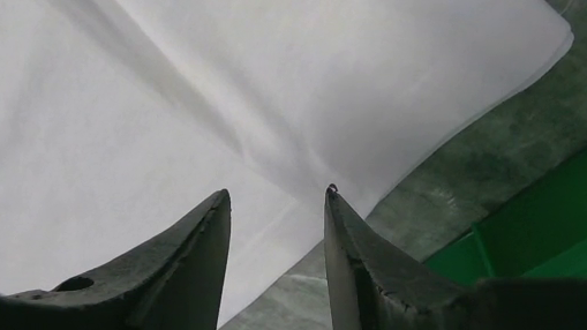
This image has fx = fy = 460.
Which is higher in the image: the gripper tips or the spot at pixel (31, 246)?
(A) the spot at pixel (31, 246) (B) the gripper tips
B
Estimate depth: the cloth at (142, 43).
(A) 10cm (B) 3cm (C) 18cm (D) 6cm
C
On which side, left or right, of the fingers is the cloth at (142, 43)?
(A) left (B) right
A
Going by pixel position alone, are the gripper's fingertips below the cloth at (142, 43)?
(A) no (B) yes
B
